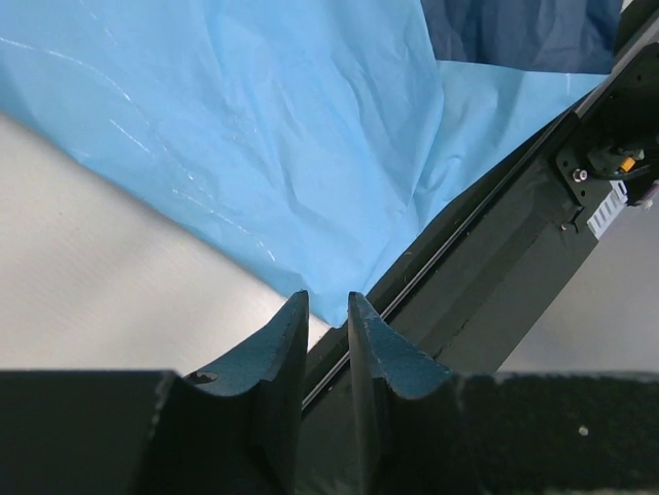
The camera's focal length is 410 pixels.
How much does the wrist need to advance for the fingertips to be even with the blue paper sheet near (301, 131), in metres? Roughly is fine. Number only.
0.18
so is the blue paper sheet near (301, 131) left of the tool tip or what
Yes
